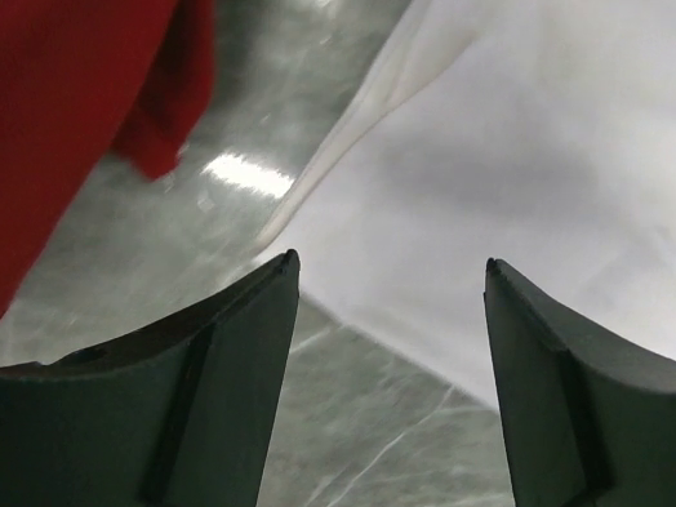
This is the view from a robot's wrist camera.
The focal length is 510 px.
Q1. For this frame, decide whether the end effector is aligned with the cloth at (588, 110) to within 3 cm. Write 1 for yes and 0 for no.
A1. 0

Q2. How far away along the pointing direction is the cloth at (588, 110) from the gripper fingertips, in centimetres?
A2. 8.1

